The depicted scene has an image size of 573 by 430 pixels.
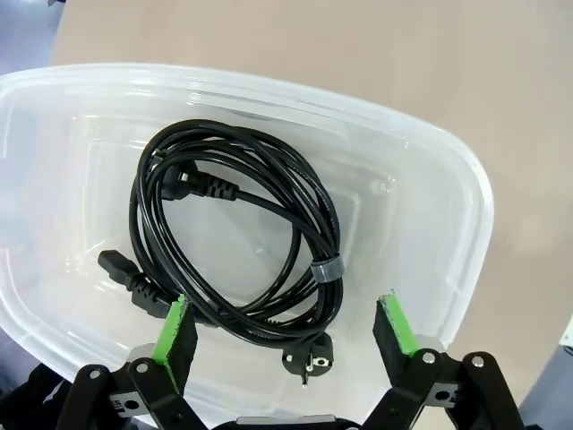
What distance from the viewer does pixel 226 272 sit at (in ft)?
0.871

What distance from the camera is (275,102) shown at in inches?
4.94

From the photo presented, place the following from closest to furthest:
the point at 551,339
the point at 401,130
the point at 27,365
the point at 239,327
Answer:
the point at 401,130, the point at 239,327, the point at 551,339, the point at 27,365

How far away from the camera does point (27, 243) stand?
0.227m

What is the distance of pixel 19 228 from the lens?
8.47 inches

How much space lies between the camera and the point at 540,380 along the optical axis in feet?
0.818

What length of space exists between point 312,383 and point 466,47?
32.4cm

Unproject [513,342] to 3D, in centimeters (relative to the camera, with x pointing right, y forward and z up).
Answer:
(22.2, 24.4, -11.7)

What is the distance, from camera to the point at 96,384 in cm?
8.1

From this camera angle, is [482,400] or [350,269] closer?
[482,400]

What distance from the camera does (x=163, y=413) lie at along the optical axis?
74 millimetres

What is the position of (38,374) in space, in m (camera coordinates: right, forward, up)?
(-0.984, 0.923, -0.612)

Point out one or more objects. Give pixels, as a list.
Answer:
- coiled black cable (234, 234)
- clear plastic bin (447, 197)

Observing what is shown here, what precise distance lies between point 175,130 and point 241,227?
0.092 meters

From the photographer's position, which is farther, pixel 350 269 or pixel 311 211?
pixel 350 269

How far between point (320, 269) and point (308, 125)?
0.326 feet

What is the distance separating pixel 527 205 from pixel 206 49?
0.292m

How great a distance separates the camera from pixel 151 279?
0.805 feet
